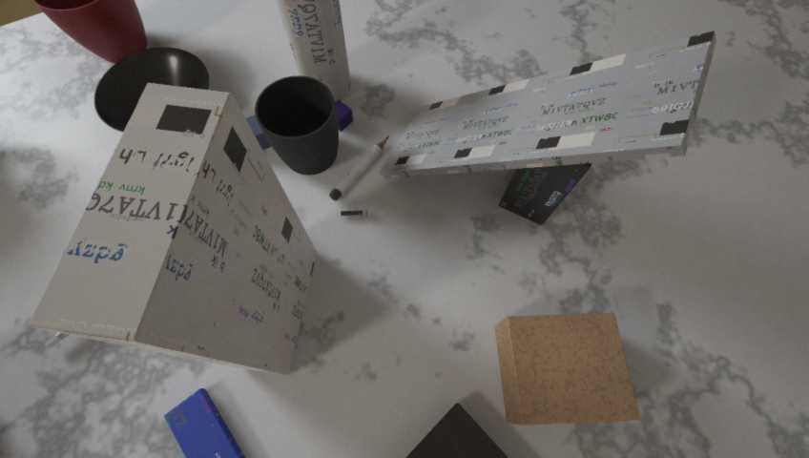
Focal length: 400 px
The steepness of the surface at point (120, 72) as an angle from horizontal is 49 degrees.
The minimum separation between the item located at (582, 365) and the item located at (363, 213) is 6.0 inches.
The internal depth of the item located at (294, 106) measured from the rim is 2.5 inches.
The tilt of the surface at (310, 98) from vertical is 3 degrees.
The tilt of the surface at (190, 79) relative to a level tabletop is 40 degrees.
